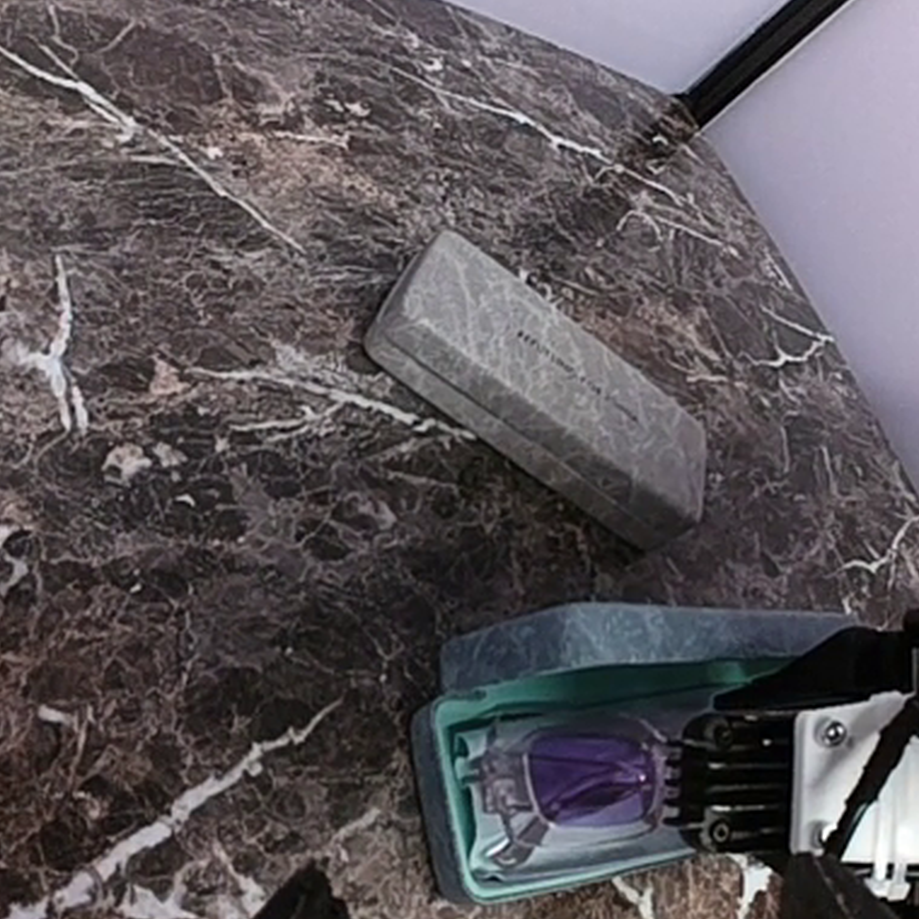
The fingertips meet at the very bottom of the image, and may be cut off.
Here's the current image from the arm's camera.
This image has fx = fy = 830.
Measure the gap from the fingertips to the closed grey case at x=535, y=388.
~0.247m
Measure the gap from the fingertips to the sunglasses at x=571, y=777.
~0.170m
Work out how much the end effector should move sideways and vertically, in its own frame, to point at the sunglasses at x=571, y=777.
right: 0.004m and down: 0.109m
